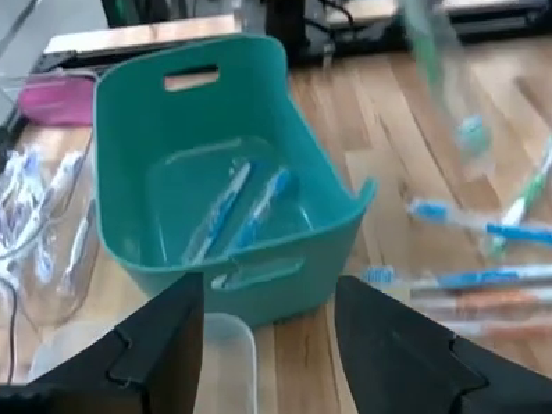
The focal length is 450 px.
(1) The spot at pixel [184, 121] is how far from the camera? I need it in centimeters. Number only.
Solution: 49.8
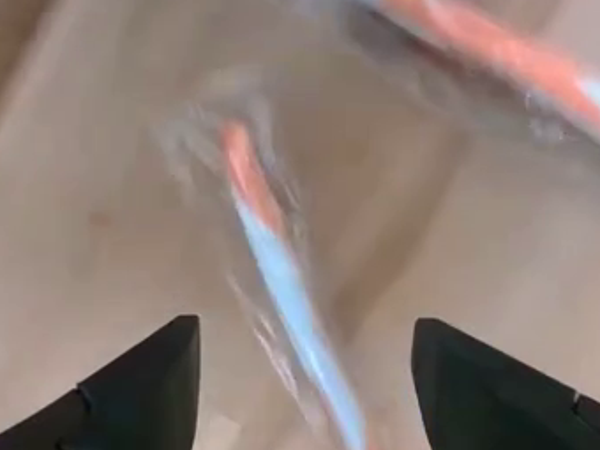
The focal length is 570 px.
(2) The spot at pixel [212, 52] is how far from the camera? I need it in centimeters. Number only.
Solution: 13.3
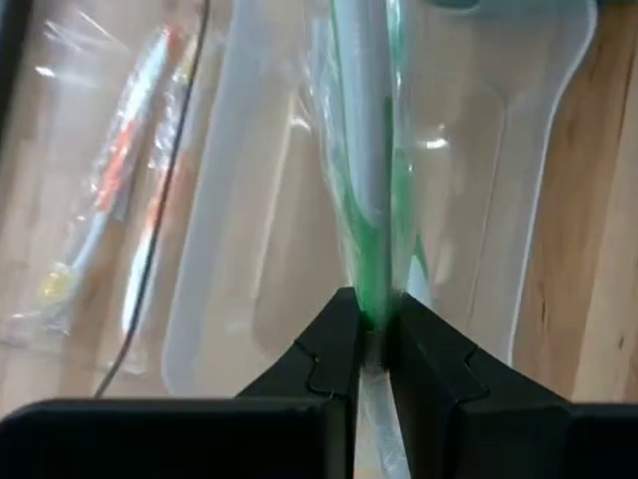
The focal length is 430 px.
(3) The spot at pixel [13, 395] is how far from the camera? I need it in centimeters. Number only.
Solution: 26.8
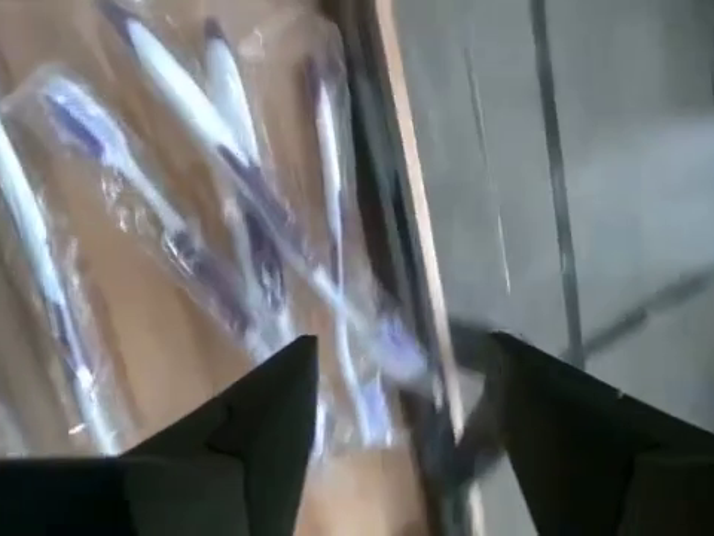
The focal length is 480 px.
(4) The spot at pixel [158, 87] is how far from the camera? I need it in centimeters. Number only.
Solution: 16.9
